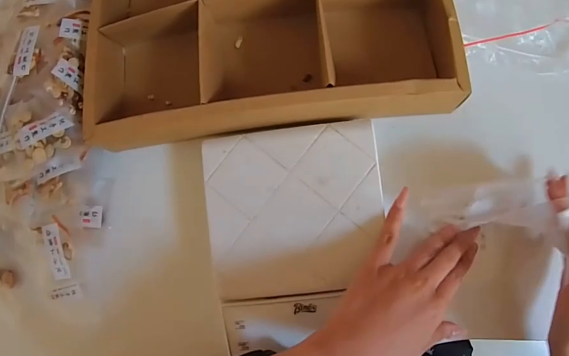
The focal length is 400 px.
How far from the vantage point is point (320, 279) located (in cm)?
27.8

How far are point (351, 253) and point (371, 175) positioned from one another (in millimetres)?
58

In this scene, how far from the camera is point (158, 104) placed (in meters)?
0.33

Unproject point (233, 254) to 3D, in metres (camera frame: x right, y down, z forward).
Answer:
(-0.038, 0.056, 0.286)

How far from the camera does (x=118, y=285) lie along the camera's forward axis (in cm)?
32.3

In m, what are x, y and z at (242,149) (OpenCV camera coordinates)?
(-0.032, -0.022, 0.296)

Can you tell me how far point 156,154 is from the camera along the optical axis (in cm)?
34.1

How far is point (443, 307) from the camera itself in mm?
238

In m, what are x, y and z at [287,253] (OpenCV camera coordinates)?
(0.002, 0.054, 0.282)

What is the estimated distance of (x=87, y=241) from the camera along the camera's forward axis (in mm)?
321

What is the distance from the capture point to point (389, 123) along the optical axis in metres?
0.32

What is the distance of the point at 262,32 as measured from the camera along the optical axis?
0.33m

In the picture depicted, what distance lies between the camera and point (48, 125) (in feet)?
0.95
